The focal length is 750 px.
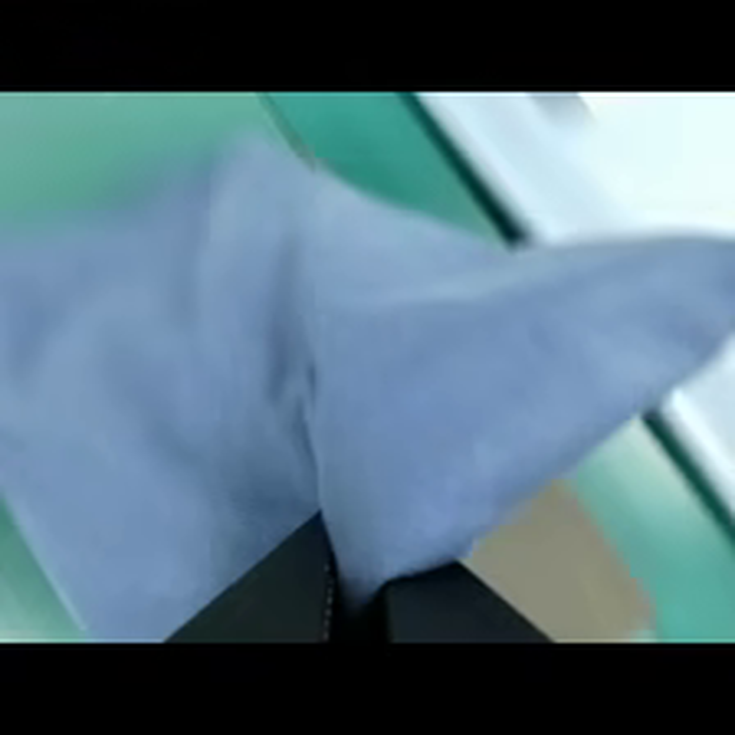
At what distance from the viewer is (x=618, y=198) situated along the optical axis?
46.4cm

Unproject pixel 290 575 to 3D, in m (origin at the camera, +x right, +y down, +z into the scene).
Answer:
(-0.005, 0.028, 0.127)

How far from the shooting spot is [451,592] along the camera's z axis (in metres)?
0.119

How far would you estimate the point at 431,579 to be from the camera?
12.4cm

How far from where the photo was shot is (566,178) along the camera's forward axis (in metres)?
0.464

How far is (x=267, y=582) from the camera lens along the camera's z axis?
4.89 inches

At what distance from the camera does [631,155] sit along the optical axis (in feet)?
1.545

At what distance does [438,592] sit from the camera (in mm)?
120

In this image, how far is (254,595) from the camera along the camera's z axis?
0.119 metres

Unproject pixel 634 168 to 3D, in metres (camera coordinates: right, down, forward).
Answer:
(0.196, -0.149, 0.469)

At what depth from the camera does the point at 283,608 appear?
11.4 centimetres
